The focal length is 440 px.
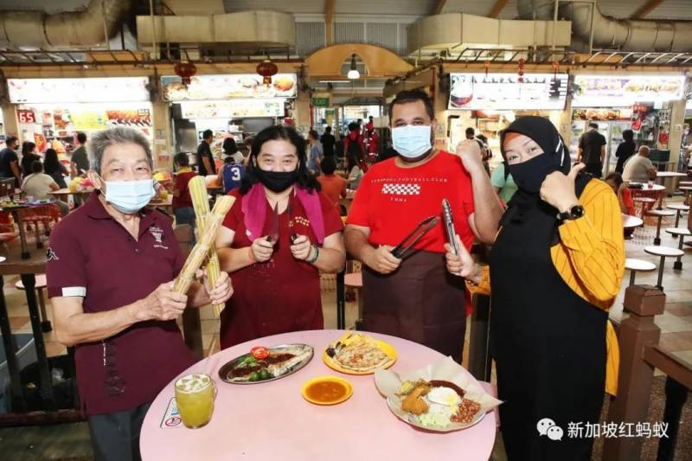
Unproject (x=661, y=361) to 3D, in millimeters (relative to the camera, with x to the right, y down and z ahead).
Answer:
(1167, 487, 1645)

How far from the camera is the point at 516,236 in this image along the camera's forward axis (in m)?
1.71

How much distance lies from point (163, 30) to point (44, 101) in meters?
2.88

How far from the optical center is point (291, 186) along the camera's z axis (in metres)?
2.17

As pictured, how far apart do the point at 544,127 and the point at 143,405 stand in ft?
6.08

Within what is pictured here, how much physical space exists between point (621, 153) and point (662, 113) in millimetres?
2986

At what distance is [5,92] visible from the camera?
9.14 m

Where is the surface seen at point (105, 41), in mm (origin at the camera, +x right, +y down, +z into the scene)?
(-5127, -4032, 9453)

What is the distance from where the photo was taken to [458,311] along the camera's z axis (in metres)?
2.17

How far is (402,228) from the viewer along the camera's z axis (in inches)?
85.0

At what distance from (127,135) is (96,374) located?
898mm

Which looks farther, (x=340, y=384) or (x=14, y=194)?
(x=14, y=194)

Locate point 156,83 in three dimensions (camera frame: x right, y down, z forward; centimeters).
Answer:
(-391, -304, 920)

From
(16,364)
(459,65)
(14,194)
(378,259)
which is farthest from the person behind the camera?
(459,65)

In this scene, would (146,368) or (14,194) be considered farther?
(14,194)

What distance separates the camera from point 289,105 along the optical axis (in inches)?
395

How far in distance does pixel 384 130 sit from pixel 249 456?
13.1m

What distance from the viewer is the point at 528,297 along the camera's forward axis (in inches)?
66.1

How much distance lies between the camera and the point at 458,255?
1.78 metres

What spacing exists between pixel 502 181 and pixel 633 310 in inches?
121

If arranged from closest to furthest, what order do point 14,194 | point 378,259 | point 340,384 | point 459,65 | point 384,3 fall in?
point 340,384
point 378,259
point 14,194
point 459,65
point 384,3

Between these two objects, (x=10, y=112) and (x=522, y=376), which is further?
(x=10, y=112)

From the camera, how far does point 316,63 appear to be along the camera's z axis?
10820mm
